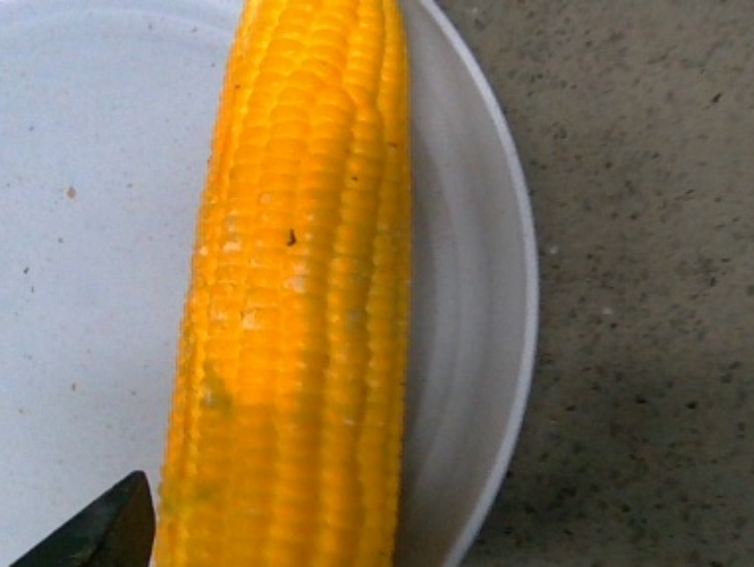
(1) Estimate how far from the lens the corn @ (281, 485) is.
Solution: About 14.5 centimetres
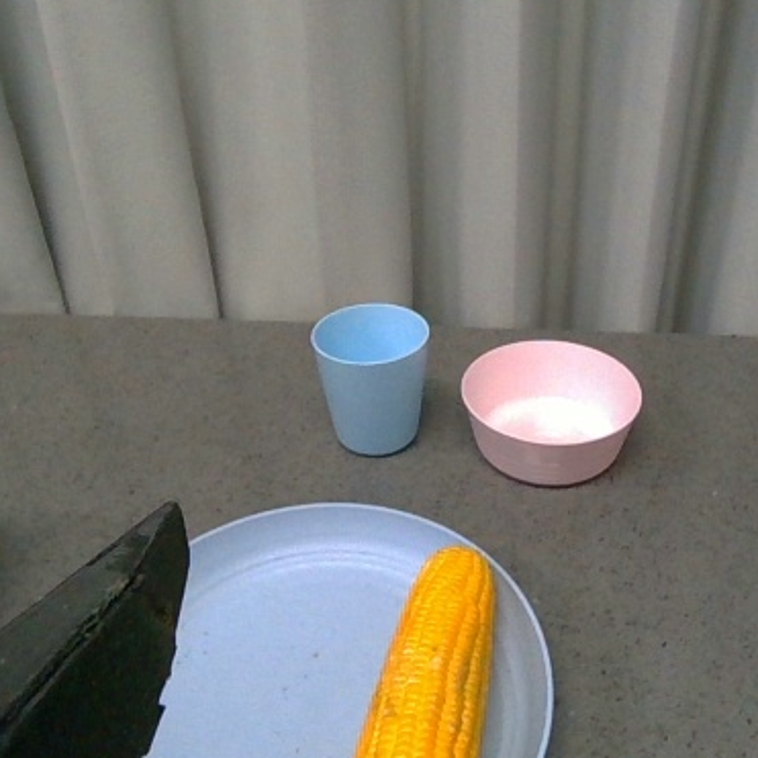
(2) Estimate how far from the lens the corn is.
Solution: About 32.0 centimetres
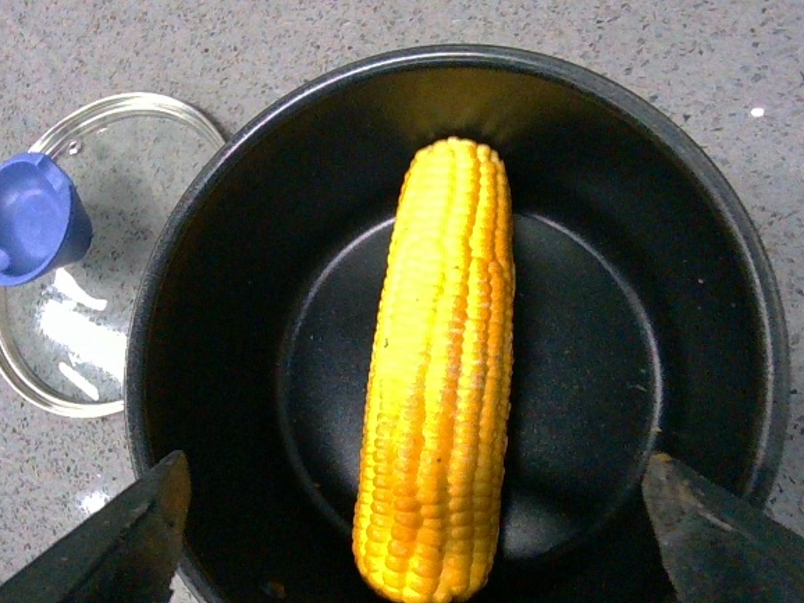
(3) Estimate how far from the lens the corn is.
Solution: About 17.6 centimetres
